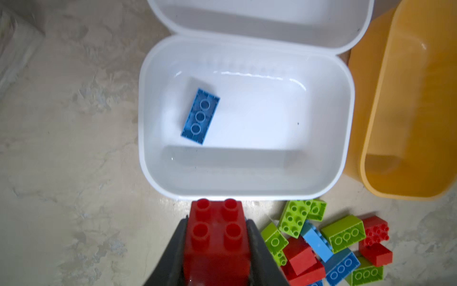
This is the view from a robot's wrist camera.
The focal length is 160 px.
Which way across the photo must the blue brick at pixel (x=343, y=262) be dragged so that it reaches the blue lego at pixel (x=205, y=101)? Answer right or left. left
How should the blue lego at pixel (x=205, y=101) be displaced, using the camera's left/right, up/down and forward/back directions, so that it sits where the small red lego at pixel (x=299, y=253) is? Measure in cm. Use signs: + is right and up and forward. (+14.3, -21.3, +4.0)
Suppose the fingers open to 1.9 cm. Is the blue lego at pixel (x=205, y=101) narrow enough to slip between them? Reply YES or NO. NO.
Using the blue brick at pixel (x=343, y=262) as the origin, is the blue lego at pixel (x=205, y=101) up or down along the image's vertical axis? up
